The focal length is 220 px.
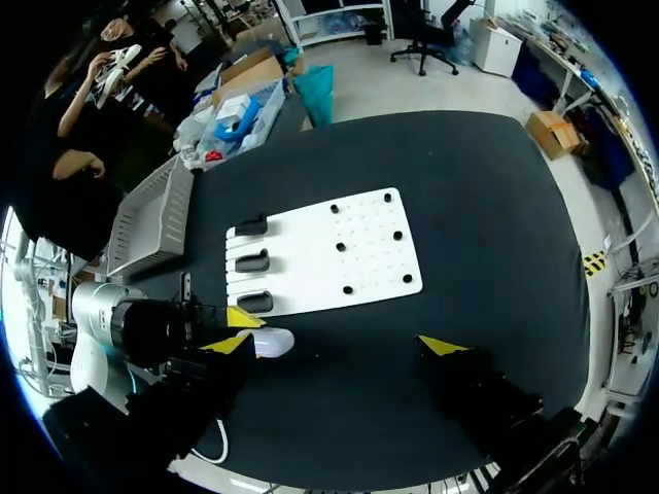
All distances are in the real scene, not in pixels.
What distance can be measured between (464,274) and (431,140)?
24.5 centimetres

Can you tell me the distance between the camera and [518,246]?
0.26 metres

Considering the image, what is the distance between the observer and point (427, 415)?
233mm

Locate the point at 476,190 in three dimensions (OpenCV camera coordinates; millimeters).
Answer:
(233, -111, 289)

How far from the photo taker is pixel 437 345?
0.09 metres

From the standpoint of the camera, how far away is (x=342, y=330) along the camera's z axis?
0.29 metres

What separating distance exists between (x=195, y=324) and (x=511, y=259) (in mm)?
433

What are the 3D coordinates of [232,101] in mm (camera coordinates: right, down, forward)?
(-347, -536, 536)

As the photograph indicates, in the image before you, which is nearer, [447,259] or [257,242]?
[447,259]

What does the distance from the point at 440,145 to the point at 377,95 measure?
1512 mm

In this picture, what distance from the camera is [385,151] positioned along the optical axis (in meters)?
0.34

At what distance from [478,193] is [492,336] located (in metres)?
0.22

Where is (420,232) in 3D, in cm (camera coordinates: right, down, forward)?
(12.5, -3.8, 29.5)

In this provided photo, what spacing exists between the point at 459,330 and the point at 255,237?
0.34 m

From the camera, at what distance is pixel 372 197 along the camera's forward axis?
1.029 ft

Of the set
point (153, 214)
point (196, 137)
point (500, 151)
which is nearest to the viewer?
point (500, 151)

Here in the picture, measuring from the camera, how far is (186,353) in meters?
0.06

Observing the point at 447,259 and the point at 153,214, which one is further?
the point at 153,214

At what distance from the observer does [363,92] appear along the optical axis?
4.544ft

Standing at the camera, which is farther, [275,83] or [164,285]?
[275,83]

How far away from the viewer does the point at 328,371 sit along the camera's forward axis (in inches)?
10.96

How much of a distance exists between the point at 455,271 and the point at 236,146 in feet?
2.35

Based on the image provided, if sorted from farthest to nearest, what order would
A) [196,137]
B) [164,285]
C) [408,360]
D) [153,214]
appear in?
[196,137], [153,214], [164,285], [408,360]
